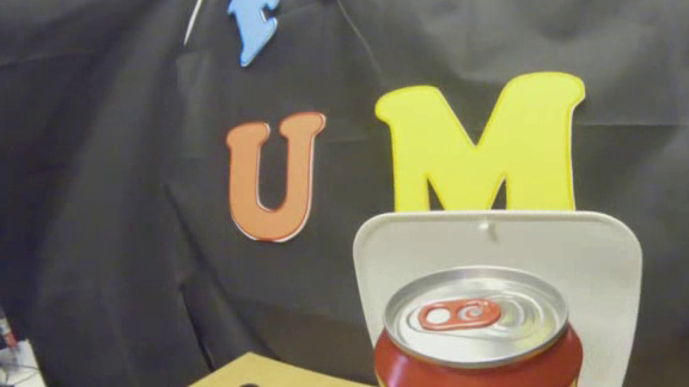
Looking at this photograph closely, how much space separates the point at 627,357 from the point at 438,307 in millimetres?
197

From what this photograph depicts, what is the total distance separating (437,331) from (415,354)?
1.0 cm

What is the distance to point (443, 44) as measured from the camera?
0.608 metres

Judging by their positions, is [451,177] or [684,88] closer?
[684,88]

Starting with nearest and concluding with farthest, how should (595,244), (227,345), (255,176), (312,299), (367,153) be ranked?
1. (595,244)
2. (367,153)
3. (312,299)
4. (255,176)
5. (227,345)

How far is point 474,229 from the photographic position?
0.732 ft

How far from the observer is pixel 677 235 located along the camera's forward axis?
37.1cm

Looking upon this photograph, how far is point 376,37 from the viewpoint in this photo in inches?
27.30

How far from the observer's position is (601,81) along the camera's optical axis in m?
0.446

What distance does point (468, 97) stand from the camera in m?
0.582

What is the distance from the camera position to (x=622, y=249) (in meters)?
0.175

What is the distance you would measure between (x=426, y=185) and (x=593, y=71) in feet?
1.138

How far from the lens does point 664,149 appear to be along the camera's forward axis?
0.386 metres

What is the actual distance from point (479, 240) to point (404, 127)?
46.2 centimetres

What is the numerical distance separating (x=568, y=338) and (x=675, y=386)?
62.7 cm

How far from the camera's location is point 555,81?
0.490 meters

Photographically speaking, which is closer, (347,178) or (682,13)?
(682,13)

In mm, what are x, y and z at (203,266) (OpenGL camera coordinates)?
(-425, -220, -1044)

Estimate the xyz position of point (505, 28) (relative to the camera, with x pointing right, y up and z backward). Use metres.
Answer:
(0.237, 0.320, -0.541)

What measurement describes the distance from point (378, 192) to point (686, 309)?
0.564 meters

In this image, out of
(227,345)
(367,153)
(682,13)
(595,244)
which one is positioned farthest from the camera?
(227,345)

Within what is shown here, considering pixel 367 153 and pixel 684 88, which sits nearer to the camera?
pixel 684 88

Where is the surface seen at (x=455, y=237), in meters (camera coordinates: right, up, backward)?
(0.069, -0.031, -0.231)
